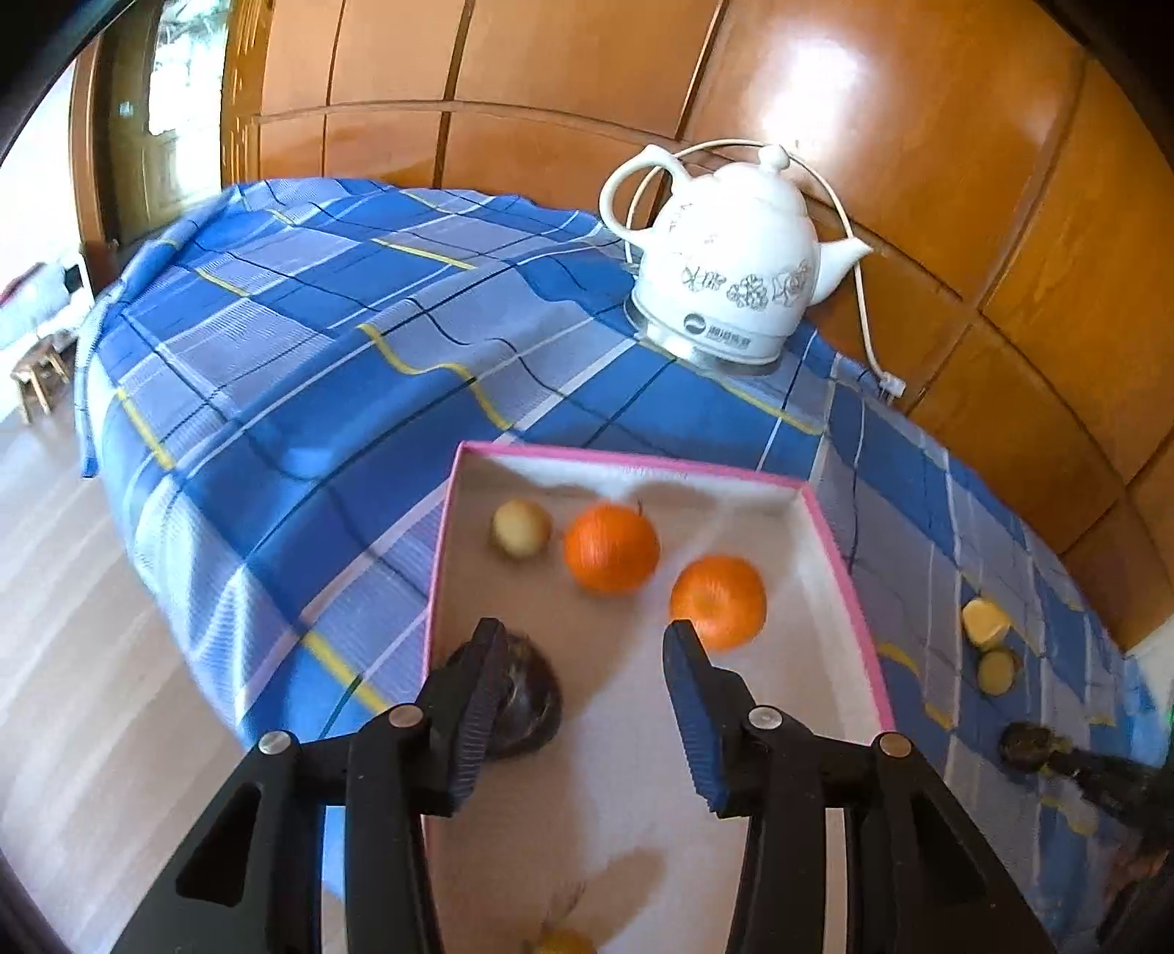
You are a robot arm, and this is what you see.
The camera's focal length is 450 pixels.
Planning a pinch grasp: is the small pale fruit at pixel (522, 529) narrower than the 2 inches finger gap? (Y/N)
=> Y
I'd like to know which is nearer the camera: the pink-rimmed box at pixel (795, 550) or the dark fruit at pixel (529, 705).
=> The dark fruit
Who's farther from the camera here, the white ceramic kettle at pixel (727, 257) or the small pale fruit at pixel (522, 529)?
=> The white ceramic kettle
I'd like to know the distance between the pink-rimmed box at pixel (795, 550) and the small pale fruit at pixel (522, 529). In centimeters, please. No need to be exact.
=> 15 centimeters
